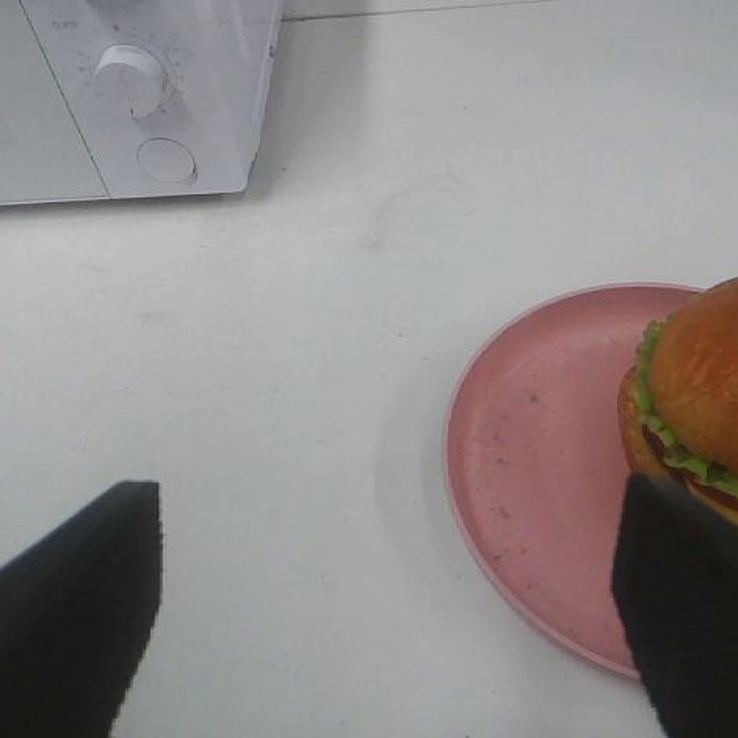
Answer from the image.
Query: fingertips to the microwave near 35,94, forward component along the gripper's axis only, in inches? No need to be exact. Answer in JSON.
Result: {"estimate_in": 15}
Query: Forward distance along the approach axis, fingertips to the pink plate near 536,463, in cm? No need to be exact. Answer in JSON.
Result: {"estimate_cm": 24}
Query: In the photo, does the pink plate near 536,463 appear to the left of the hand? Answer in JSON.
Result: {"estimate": false}
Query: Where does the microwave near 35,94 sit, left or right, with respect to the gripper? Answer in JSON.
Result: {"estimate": "left"}
